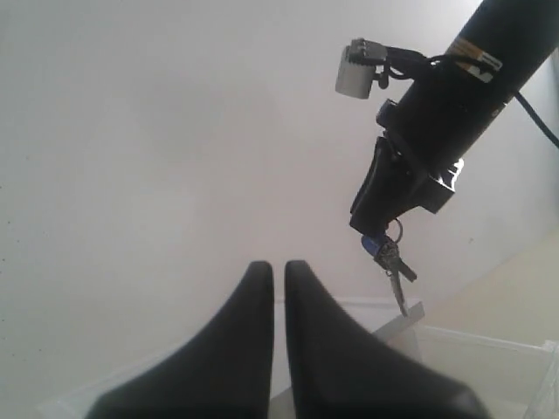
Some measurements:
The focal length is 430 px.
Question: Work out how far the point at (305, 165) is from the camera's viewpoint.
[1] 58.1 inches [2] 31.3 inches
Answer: [2]

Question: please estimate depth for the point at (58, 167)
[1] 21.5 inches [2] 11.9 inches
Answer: [1]

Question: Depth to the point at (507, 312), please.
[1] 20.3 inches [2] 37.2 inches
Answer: [2]

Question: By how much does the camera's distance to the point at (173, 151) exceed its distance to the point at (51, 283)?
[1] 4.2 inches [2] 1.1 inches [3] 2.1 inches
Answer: [1]

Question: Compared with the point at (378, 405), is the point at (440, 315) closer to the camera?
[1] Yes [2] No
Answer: [2]

